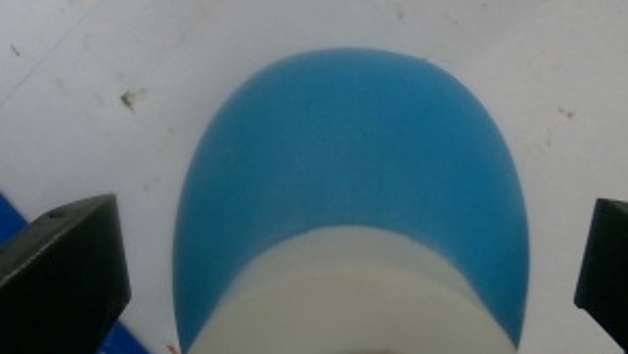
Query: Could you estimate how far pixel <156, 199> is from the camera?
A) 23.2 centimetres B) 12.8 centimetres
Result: A) 23.2 centimetres
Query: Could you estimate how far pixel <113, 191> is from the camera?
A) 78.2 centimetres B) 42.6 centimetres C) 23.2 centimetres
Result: C) 23.2 centimetres
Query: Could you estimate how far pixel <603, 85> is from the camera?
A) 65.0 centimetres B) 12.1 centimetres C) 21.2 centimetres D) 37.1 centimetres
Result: C) 21.2 centimetres
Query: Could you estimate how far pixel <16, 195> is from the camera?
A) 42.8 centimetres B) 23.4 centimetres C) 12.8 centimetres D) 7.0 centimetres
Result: B) 23.4 centimetres
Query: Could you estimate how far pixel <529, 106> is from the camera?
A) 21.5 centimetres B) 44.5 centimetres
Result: A) 21.5 centimetres
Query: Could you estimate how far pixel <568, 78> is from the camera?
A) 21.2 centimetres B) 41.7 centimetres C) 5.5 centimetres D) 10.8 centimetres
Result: A) 21.2 centimetres
